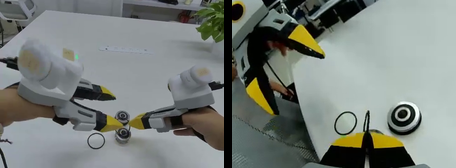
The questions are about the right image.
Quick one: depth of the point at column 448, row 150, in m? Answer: 0.103 metres
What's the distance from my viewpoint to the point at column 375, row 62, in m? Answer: 0.273 metres
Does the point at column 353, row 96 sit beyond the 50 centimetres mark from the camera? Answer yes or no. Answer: no
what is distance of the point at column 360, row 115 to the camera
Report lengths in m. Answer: 0.209 metres
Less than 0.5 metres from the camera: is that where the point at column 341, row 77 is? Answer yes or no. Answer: yes
